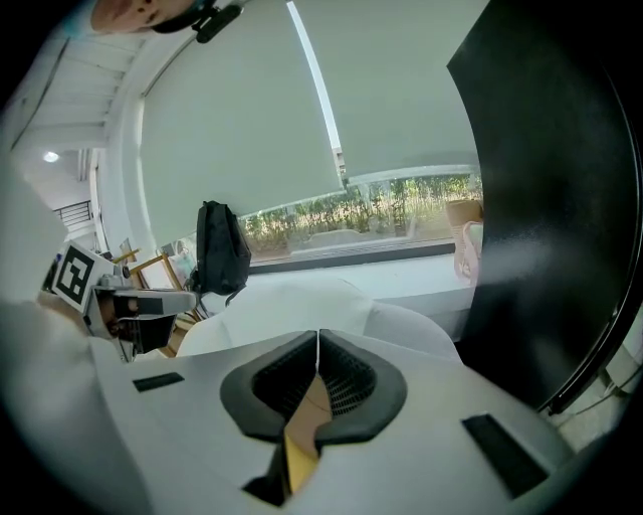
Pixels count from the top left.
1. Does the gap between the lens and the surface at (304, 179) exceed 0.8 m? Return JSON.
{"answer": false}
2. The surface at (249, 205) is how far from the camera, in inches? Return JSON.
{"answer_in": 27.7}
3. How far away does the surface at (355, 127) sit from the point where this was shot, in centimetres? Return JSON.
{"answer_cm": 47.5}
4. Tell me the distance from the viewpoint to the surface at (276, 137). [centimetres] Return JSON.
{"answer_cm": 56.3}
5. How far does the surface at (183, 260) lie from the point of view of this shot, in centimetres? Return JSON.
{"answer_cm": 79.8}
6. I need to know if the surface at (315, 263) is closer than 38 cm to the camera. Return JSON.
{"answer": false}
